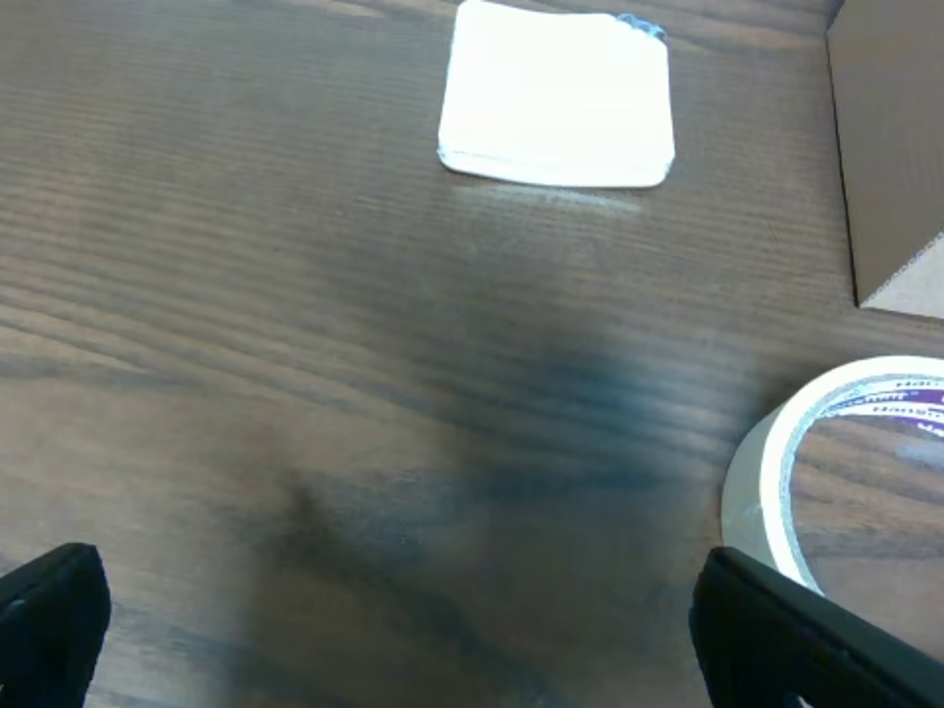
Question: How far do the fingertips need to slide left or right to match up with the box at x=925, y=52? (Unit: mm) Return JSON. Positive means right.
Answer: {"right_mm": 160}

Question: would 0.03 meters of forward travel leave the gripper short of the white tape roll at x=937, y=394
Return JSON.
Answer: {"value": true}

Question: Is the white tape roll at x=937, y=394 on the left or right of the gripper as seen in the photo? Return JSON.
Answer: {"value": "right"}

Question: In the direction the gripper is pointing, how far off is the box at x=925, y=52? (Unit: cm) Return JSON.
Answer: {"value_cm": 14.1}

